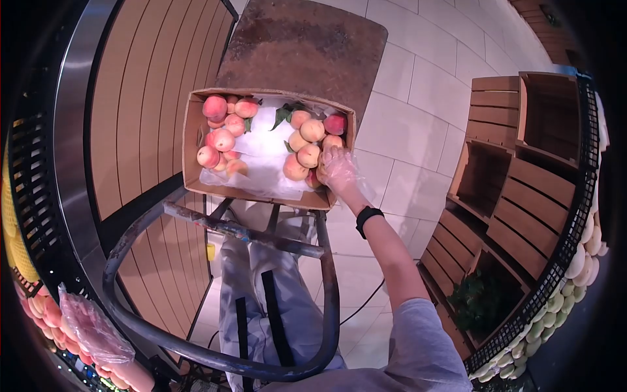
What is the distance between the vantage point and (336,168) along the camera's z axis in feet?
1.61

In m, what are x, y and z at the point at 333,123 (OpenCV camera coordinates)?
(0.071, -0.209, 0.540)

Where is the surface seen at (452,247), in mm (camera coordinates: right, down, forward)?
(839, 295, 929)

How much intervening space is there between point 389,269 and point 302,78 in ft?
2.12

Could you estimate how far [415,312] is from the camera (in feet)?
0.69

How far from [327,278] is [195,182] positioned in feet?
1.56

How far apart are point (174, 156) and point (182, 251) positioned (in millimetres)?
432

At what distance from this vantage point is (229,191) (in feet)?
1.90

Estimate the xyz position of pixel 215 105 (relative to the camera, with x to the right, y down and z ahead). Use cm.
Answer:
(-27.1, -26.6, 49.6)

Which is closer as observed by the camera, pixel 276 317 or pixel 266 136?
pixel 276 317

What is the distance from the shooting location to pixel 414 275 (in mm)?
272

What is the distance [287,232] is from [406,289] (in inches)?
19.06

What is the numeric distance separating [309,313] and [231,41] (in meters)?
0.92

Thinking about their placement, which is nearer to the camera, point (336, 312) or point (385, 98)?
point (336, 312)

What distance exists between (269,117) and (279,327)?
0.59 m

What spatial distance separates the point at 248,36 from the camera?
1.791 feet

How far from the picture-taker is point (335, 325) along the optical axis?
1.039 feet

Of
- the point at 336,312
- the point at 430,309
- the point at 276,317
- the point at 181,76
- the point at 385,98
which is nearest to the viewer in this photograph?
the point at 430,309

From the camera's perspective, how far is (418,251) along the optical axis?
123.1 cm

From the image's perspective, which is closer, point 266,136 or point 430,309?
point 430,309

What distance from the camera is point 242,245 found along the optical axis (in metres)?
0.94

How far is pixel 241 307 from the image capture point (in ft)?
1.58

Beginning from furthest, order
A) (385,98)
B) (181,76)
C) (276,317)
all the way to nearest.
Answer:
(385,98) → (181,76) → (276,317)
